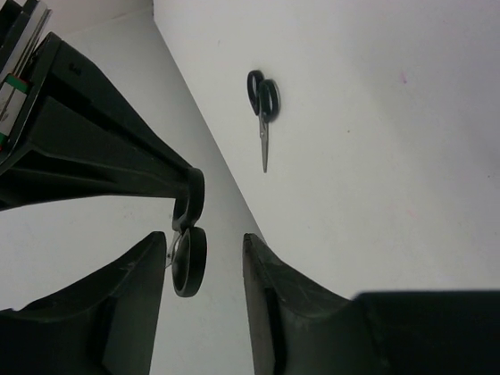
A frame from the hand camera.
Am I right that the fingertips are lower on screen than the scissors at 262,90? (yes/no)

yes

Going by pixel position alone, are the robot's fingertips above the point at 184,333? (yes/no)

yes

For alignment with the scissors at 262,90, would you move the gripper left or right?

right

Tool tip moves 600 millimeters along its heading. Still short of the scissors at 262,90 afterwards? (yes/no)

no

